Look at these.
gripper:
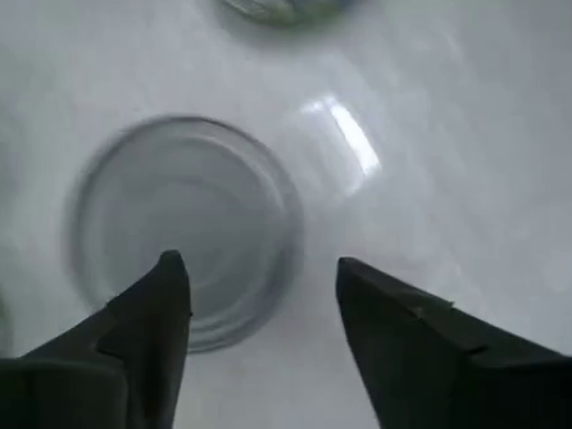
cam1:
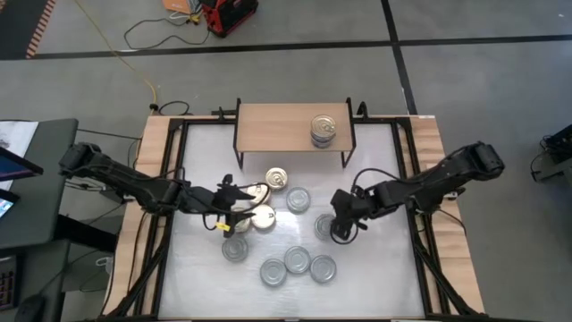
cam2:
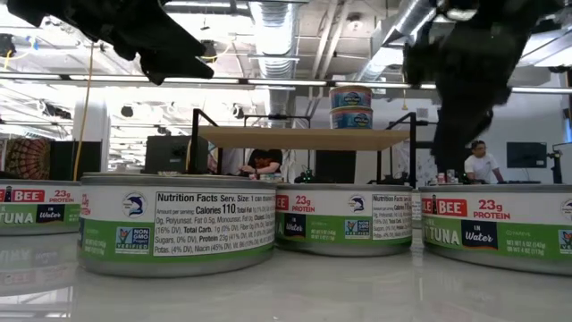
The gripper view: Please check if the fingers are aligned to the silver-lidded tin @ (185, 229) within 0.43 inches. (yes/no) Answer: No.
